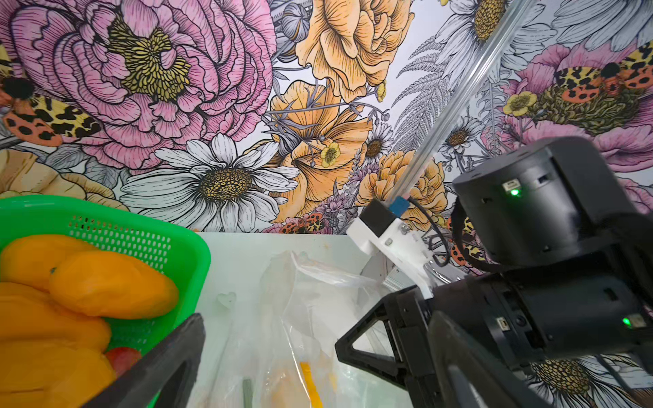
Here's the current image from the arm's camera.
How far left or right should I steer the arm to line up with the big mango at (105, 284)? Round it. 24 centimeters to the left
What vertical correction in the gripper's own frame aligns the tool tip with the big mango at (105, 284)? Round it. 11 centimeters down
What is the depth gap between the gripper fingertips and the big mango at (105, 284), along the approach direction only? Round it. ~12 centimeters
